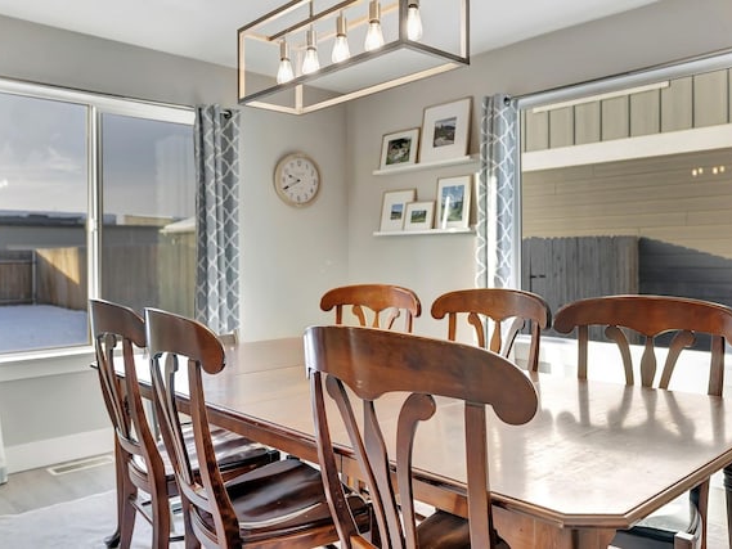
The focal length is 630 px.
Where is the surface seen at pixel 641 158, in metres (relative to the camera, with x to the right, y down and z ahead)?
(1.48, -0.62, 3.35)

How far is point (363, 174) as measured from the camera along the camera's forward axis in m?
4.68

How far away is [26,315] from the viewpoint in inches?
140

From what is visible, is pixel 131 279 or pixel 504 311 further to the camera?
pixel 131 279

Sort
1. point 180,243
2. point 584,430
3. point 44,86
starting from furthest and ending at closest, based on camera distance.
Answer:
point 180,243 > point 44,86 > point 584,430

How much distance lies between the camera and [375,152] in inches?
180

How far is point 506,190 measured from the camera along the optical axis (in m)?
3.62

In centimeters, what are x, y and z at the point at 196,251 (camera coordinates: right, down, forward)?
(-106, -14, 396)

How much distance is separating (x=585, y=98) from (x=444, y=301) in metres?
1.80

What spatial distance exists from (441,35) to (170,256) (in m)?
2.14

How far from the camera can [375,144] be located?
457cm

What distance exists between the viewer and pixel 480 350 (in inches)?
35.3

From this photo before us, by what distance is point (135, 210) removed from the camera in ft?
12.7

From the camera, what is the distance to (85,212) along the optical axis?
12.1ft

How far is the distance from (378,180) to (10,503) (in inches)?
116

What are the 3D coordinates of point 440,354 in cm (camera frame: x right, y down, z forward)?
(11, 12, 94)

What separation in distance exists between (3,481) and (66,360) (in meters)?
0.67

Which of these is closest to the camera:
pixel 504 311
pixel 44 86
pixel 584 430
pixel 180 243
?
pixel 584 430

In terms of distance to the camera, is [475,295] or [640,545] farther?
[475,295]

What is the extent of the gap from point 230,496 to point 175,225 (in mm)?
2641

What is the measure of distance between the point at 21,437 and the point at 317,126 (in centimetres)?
273

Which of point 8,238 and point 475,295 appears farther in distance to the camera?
point 8,238

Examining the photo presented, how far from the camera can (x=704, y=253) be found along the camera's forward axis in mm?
3124
